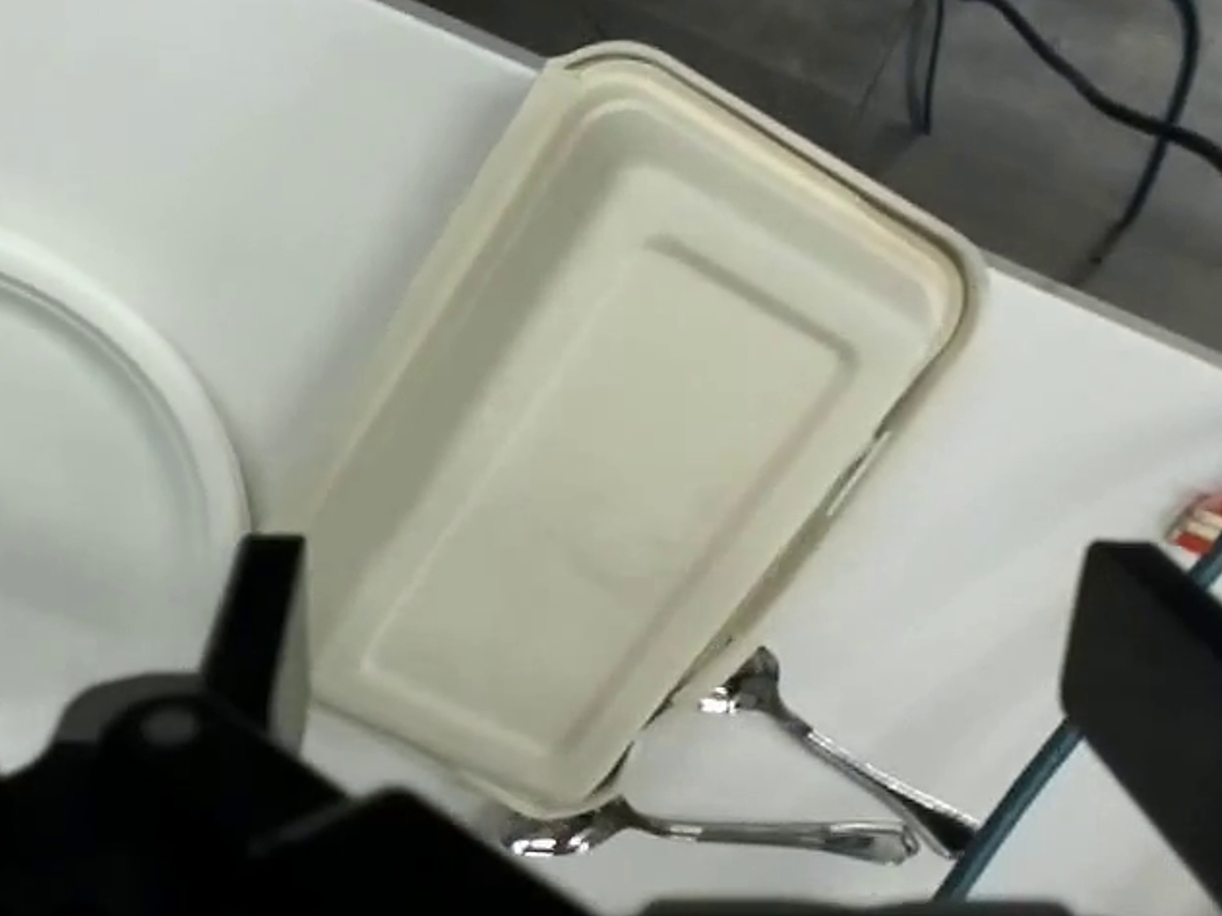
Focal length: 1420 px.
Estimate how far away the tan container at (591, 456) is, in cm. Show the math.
True size ≈ 21.7 cm
Opposite edges: (419, 747), (797, 138)
Size in the image = √((797 - 419)² + (747 - 138)²) = 717 px
Distance = focal length × true size / size in the image = 1420 × 21.7 / 717 = 43.0 cm
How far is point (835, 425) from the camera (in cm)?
41.1
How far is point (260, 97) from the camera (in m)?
0.442
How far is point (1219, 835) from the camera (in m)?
0.131
